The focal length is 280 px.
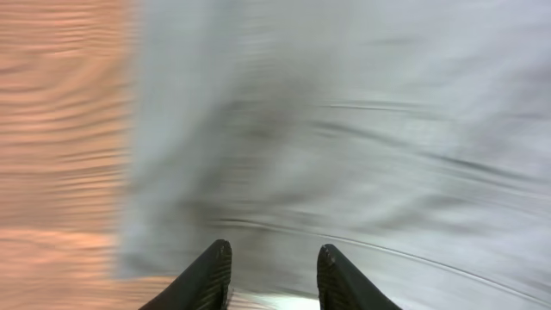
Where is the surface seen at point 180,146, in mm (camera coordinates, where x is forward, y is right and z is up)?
(191, -66, 6)

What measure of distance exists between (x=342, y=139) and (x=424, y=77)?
0.069m

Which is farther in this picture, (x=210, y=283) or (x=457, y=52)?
(x=457, y=52)

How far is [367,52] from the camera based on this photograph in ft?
0.611

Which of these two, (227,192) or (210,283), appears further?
(227,192)

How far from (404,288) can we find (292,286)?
0.255ft

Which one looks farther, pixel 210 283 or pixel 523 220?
pixel 523 220

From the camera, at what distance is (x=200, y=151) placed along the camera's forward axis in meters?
0.191

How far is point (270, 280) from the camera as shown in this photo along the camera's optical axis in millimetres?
194

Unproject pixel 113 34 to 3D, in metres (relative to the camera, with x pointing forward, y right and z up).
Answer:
(0.188, -0.111, 0.082)

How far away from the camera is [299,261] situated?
193 millimetres

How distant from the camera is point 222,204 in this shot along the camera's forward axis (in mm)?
192

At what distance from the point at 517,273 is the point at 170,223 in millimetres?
242

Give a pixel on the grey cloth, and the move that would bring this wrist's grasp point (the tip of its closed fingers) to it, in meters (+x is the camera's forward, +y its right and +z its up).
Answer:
(345,129), offset (0.093, 0.048, 0.052)

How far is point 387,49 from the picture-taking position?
0.609 feet

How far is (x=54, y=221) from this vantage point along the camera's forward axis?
19.5 centimetres

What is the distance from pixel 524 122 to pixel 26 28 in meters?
0.344

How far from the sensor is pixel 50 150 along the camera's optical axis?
0.632 feet
